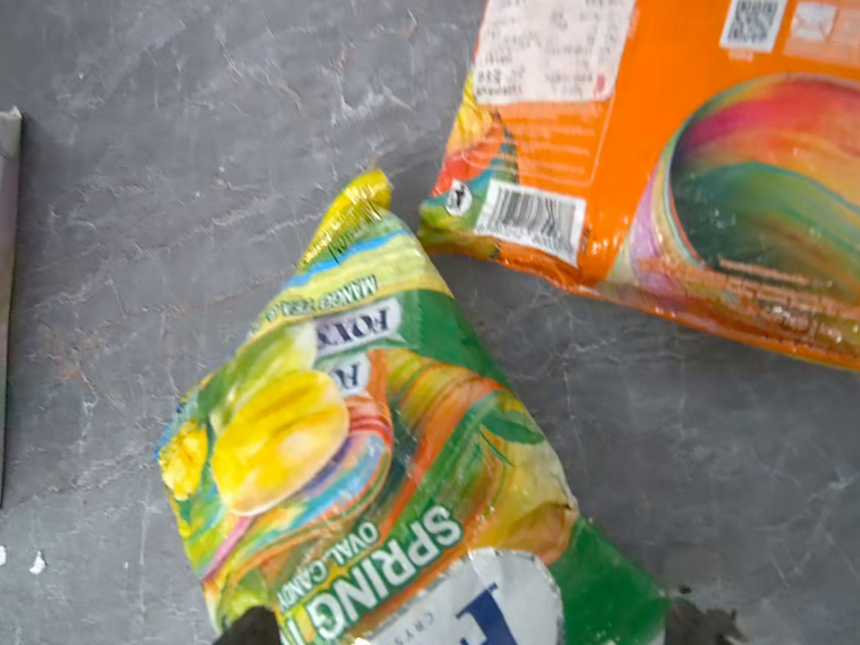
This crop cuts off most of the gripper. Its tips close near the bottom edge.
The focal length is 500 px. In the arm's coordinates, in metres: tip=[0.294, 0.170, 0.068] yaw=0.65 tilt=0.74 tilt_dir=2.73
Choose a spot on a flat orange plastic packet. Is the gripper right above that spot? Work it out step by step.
Flat orange plastic packet: pixel (736, 155)
Going straight down, the gripper lands at: (506, 594)
Gap right in the image: about 0.057 m
Gap up in the image: about 0.098 m
Image right, in the arm's axes = (cos(yaw), sin(yaw)) = (cos(0.65), sin(0.65)) = (0.796, 0.605)
Image up, in the arm's axes = (-sin(yaw), cos(yaw)) = (-0.605, 0.796)
Move = gap right * image right + gap up * image up = 0.057 * (0.796, 0.605) + 0.098 * (-0.605, 0.796) = (-0.014, 0.112) m
Target = tip + move = (0.294, 0.170) + (-0.014, 0.112) = (0.280, 0.282) m
Distance to move = sqrt((-0.014)^2 + 0.112^2) = 0.113 m
Lined up (within 0.02 m)? 0.113 >= 0.02, so no
